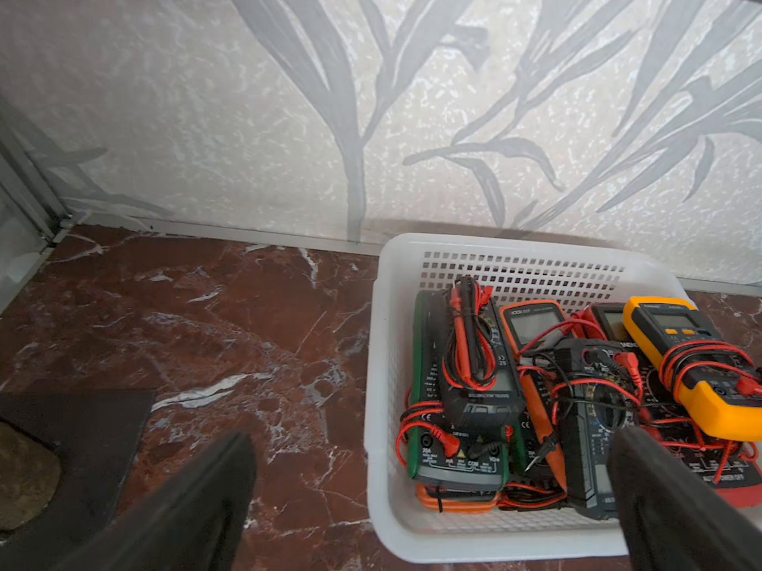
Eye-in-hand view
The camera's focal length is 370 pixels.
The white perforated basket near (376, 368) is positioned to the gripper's left.
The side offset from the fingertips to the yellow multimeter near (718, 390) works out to 0.224 m to the right.
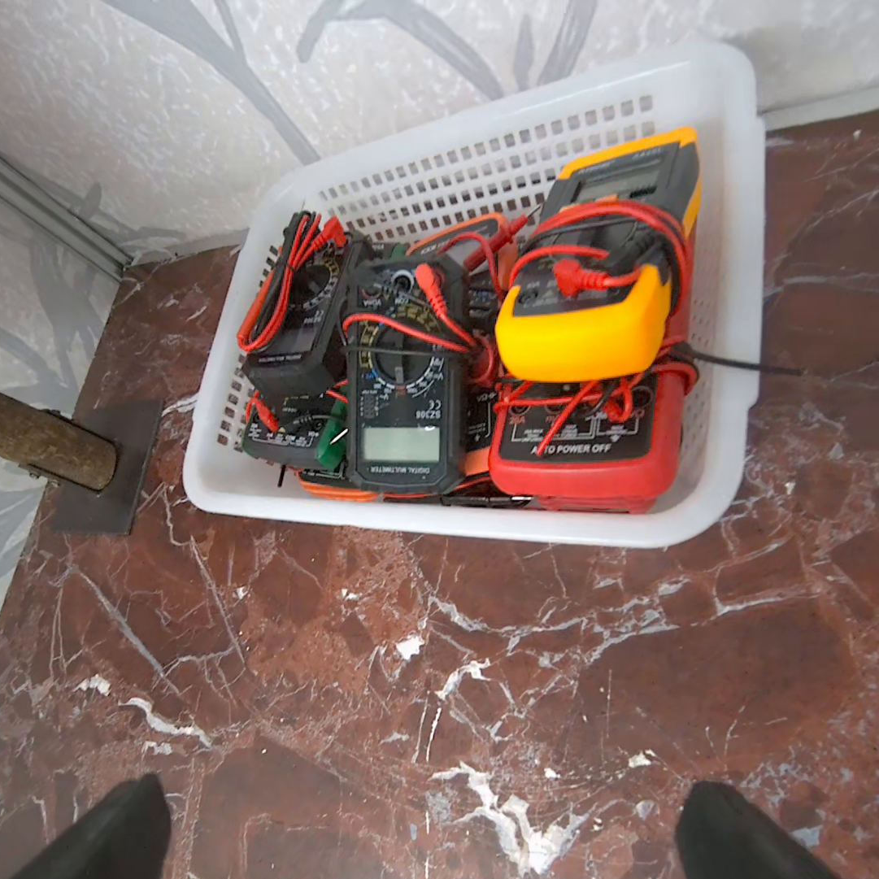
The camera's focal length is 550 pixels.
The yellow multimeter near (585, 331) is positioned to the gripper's right.
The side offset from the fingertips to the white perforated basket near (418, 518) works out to 0.002 m to the left.
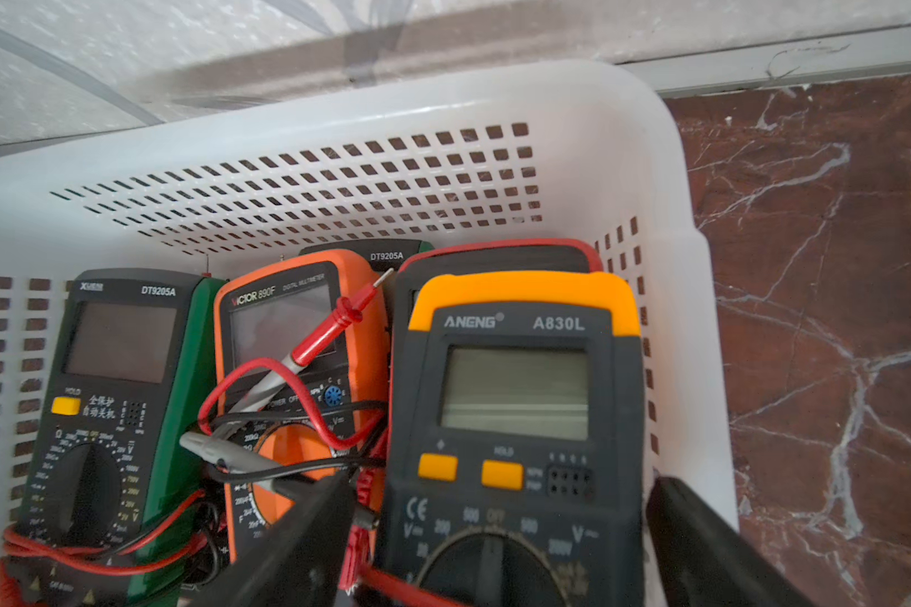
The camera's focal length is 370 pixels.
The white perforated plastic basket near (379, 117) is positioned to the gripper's left.
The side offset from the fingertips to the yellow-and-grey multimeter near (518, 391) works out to 0.005 m to the right.
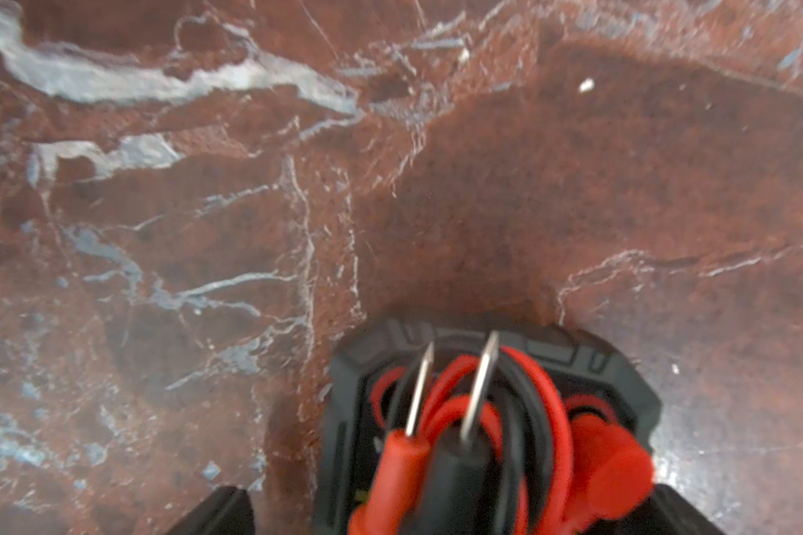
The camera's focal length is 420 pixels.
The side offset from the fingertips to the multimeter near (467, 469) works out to 0.003 m to the right.
